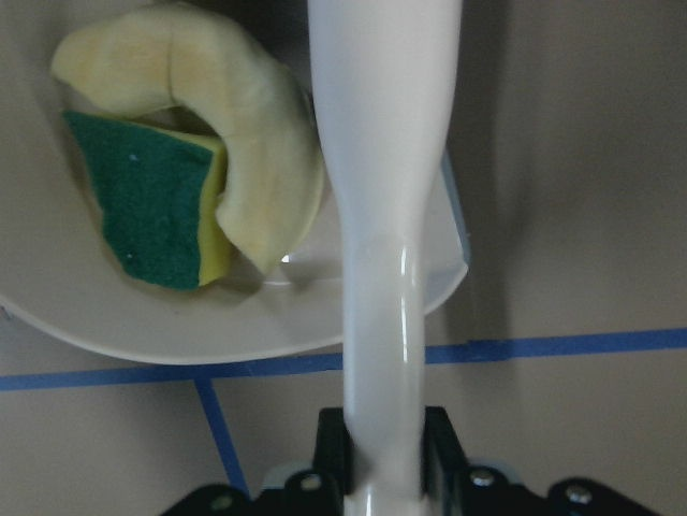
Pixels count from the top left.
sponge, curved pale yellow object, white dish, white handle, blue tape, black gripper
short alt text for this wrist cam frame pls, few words Gripper holding a white handle
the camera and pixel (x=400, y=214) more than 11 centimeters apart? yes
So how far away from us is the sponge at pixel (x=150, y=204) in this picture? About 19.2 centimeters.
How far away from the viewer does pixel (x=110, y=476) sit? 30.8 centimeters.
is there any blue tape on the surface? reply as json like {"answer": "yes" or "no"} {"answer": "yes"}
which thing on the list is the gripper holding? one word handle
